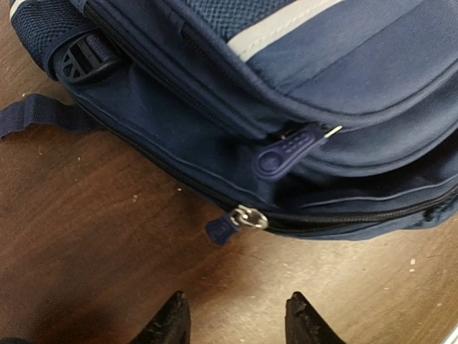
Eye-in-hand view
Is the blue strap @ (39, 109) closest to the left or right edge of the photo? left
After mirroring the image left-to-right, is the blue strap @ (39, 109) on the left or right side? right
